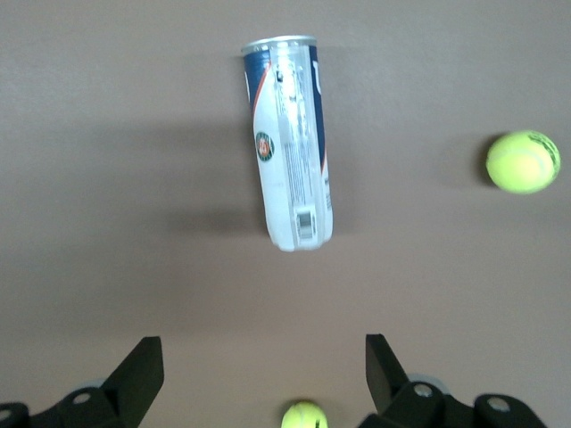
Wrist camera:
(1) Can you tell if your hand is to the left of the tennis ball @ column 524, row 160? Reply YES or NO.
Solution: YES.
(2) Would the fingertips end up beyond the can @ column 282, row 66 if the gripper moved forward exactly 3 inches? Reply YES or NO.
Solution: NO.
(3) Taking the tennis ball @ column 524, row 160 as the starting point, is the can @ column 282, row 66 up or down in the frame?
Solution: Up.
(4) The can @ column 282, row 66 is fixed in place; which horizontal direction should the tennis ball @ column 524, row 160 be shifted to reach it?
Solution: Left.
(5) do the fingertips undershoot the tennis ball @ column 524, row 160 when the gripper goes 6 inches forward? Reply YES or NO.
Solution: YES.
